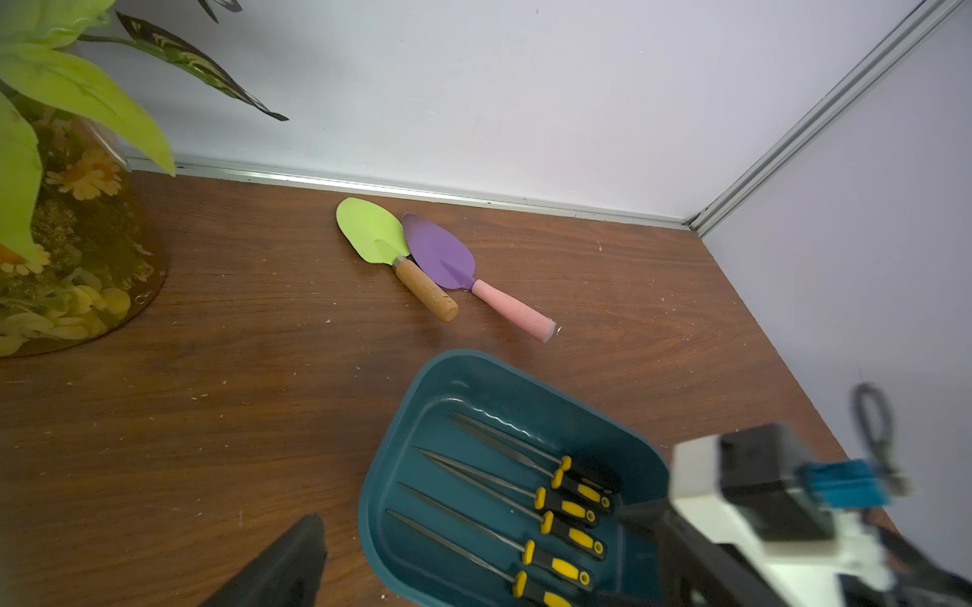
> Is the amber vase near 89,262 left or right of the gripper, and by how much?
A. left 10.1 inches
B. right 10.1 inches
A.
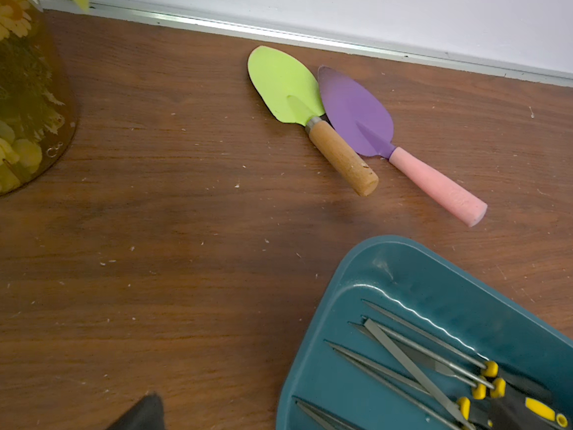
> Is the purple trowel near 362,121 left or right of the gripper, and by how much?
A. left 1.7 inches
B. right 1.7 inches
B.
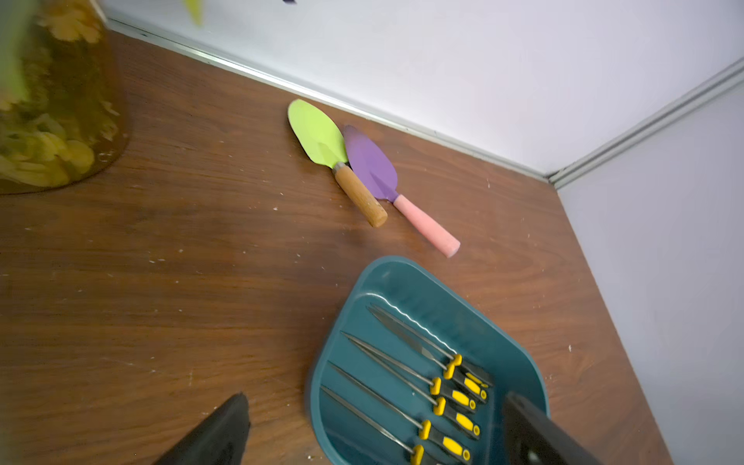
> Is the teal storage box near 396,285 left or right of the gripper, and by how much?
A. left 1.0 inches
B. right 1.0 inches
B.
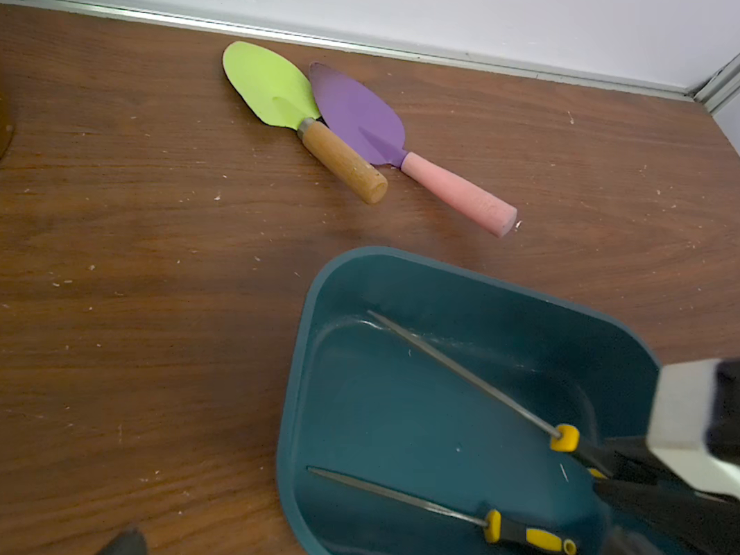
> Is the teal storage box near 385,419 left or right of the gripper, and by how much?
right 0.4 inches
